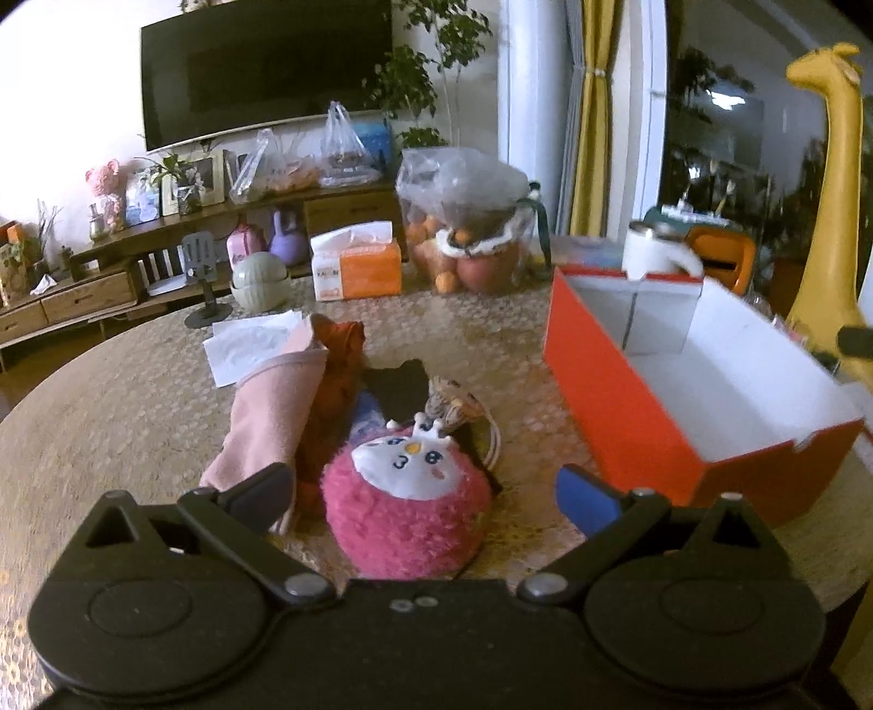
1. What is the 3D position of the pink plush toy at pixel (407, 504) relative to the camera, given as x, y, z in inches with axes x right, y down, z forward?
(-0.4, 2.7, 7.8)
